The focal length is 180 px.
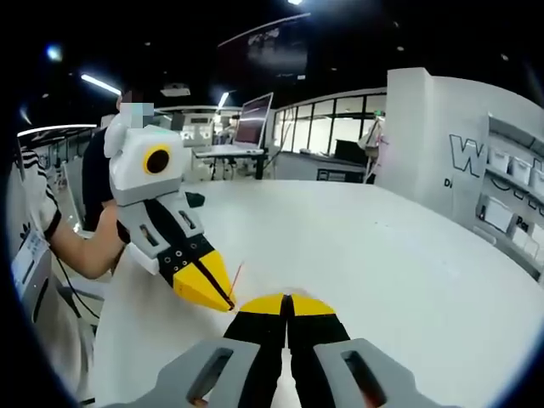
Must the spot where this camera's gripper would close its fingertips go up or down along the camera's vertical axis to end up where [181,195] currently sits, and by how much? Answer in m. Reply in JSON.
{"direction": "up", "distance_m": 0.075}

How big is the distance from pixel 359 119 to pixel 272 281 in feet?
15.06

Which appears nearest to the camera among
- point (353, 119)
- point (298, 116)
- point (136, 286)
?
point (136, 286)

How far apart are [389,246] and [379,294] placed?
17.2cm

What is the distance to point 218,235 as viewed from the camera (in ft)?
1.05

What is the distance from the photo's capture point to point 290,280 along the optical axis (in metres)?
0.24

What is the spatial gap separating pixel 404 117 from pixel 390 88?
636 mm

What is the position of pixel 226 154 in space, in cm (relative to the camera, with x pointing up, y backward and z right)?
(21.3, -61.2, -20.4)

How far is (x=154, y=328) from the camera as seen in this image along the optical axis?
0.405 ft

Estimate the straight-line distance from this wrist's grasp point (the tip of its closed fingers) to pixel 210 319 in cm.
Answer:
11.2

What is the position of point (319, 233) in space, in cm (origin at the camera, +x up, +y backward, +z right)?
(-4.5, -38.1, 7.9)

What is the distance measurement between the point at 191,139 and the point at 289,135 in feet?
10.09

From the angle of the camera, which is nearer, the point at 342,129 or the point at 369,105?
the point at 369,105

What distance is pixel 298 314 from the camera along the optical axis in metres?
0.08

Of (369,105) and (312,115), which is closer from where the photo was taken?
(369,105)

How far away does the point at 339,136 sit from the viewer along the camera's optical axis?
4.29 m

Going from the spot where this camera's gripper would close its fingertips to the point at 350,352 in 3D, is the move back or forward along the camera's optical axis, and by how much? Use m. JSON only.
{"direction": "back", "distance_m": 0.078}

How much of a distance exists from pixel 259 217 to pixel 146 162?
31.7 centimetres

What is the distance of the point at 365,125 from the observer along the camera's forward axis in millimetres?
3566

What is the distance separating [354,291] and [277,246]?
15.5 centimetres

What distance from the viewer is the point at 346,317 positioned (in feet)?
0.59

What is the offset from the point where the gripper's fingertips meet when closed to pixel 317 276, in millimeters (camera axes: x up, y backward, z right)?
(-39, -123, 40)

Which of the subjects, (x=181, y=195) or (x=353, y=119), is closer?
(x=181, y=195)

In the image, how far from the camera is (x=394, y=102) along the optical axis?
2.16 m

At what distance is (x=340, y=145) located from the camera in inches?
155.23

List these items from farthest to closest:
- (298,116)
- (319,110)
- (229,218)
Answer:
(298,116) → (319,110) → (229,218)

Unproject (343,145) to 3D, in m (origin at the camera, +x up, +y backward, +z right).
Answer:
(1.558, -3.830, 1.431)
